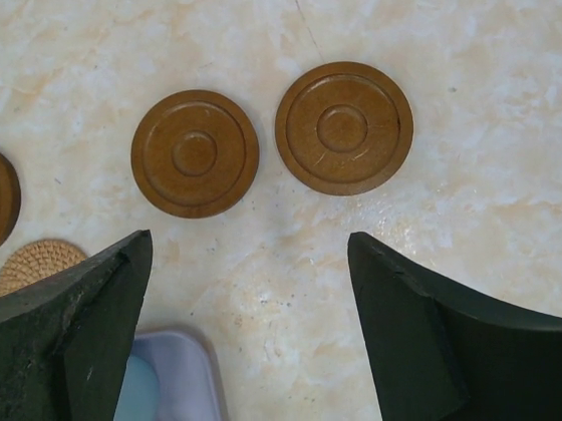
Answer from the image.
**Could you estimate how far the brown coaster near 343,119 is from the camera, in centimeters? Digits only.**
31.9

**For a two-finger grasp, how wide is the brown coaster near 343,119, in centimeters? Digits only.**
10.8

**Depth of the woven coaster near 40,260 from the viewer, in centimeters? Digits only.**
34.4

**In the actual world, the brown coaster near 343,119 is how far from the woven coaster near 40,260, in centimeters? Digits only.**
28.8

